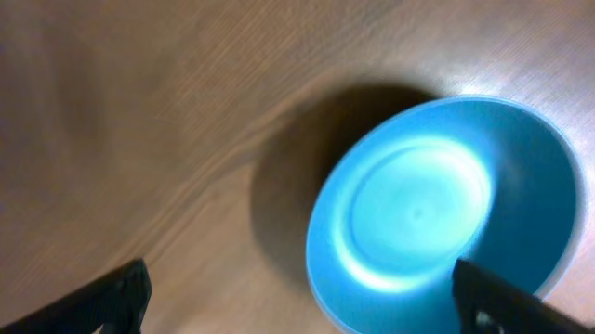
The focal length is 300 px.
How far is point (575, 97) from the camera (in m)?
0.234
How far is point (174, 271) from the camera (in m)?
0.249
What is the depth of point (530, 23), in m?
0.215
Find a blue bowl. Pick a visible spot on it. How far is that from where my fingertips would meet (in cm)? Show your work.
Where the fingertips would meet: at (294, 276), depth ≈ 9.5 cm
Blue bowl: at (456, 186), depth ≈ 24.8 cm
Forward = object depth - fingertip depth = 24.8 - 9.5 = 15.3 cm
Right of the fingertips ≈ 13.3 cm
Down from the fingertips ≈ -1.8 cm
Total distance = √(forward² + right² + down²) = √(15.3² + 13.3² + (-1.8)²) = 20.4 cm
